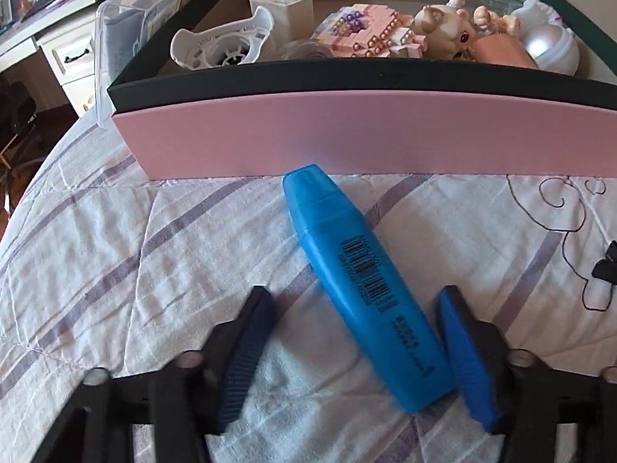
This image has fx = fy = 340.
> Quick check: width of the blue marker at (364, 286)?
2.4 centimeters
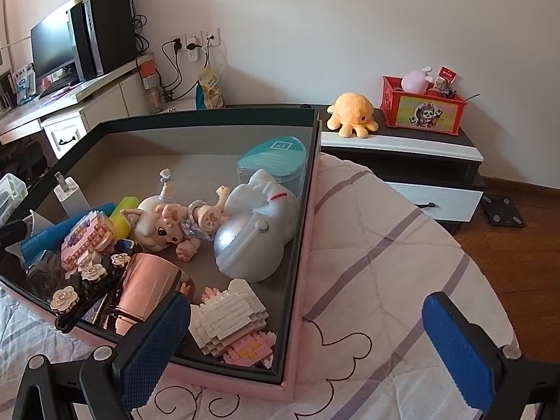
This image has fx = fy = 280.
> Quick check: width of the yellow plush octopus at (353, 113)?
15.4 centimeters
